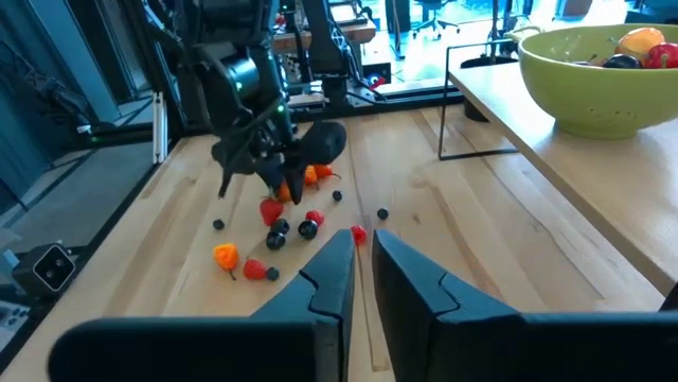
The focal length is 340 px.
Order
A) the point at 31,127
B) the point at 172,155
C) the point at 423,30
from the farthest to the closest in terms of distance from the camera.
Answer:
the point at 423,30 > the point at 31,127 > the point at 172,155

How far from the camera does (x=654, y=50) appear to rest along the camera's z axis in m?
0.265

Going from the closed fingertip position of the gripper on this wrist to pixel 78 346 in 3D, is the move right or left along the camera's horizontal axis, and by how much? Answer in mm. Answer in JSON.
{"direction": "left", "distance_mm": 37}

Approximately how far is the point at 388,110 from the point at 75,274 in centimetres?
62.5

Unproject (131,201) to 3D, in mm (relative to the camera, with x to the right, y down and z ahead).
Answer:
(-347, 16, 575)

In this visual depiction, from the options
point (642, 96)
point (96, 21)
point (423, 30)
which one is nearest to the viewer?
point (642, 96)

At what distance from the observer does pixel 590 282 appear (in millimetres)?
346

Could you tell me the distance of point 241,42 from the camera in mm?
340

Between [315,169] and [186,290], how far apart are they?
257 mm

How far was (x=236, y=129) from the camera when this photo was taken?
344 millimetres

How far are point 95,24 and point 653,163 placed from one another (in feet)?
13.440

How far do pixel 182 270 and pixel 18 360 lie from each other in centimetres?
16.9

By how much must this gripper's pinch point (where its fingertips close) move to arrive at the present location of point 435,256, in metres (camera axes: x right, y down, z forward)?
(0.103, 0.056, 0.290)

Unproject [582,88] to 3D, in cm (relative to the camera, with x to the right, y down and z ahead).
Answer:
(18.0, -7.6, 25.1)

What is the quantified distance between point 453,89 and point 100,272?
74.3 centimetres

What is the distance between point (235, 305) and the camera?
1.223ft

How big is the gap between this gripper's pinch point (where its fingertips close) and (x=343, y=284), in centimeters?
4.1

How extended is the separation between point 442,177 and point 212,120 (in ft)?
1.138

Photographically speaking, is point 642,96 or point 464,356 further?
point 642,96

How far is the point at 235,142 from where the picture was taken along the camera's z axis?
0.361m

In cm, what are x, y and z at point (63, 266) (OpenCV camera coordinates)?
(-33.7, 9.2, 41.6)

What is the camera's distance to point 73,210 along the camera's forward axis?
1.916 ft

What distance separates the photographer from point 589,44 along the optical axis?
33.0 centimetres

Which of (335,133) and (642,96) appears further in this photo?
(335,133)

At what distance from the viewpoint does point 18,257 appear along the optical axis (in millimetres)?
452

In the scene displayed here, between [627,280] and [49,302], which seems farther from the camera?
[49,302]

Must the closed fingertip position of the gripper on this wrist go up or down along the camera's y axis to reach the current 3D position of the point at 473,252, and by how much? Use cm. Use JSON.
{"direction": "down", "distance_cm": 5.1}
